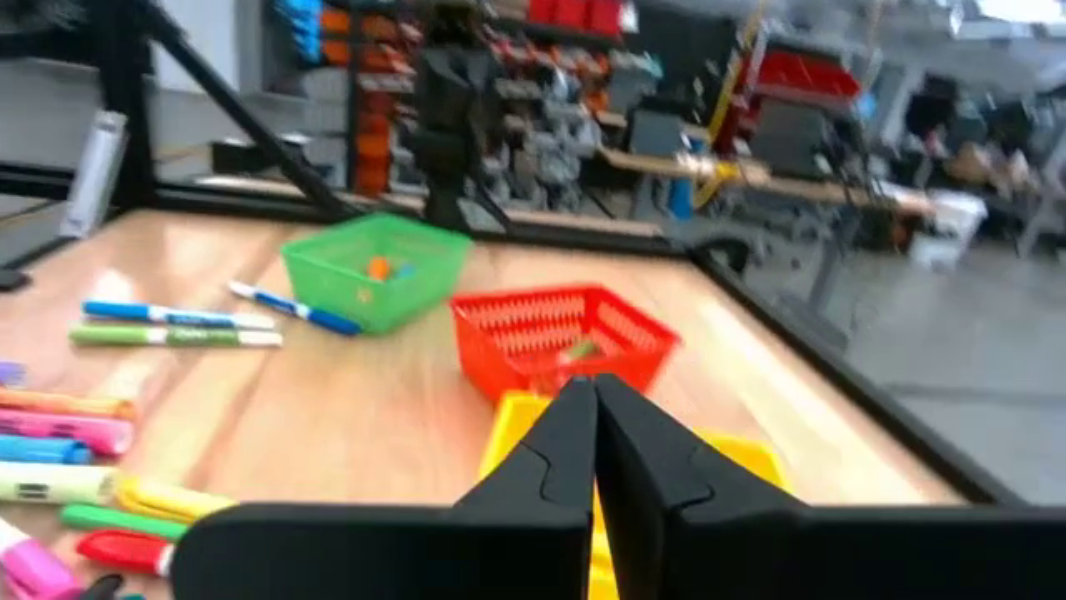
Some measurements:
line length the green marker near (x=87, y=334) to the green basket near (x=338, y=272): 0.173 meters
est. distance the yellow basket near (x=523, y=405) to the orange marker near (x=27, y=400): 0.273 meters
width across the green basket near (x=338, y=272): 0.166 meters
